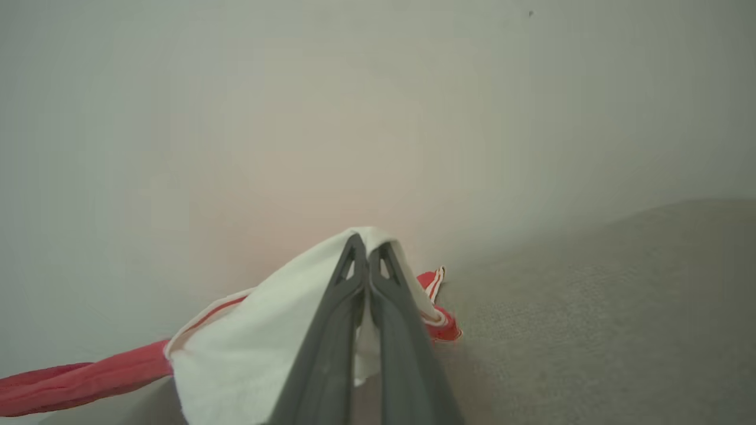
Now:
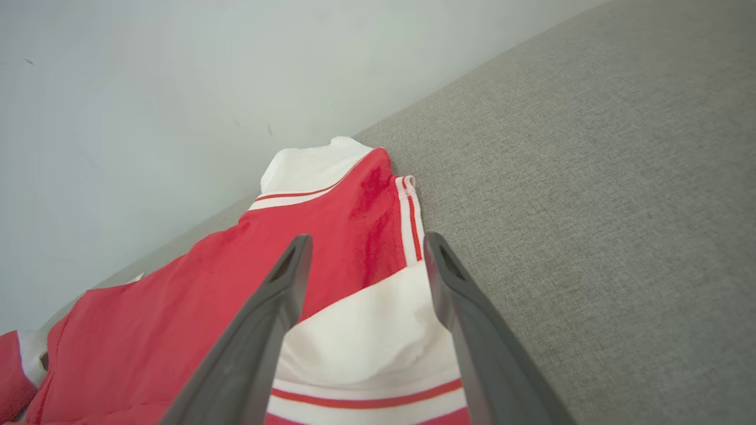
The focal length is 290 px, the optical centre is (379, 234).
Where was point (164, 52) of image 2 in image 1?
[250, 202]
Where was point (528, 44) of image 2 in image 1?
[607, 246]
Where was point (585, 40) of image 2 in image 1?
[680, 261]
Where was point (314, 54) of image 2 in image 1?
[381, 217]
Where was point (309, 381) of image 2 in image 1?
out of view
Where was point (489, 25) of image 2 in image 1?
[554, 207]
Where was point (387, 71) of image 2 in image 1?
[449, 237]
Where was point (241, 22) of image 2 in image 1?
[322, 188]
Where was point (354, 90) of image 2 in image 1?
[414, 249]
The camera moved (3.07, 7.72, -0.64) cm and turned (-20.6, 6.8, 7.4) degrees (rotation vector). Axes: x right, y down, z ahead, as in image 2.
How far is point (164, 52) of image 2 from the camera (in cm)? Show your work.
Same point in image 1: (250, 202)
Lens distortion: too large to triangulate
Estimated depth ≈ 36.1 cm
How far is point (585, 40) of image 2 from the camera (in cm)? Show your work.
Same point in image 1: (680, 261)
Lens distortion: too large to triangulate
Estimated depth ≈ 24.3 cm
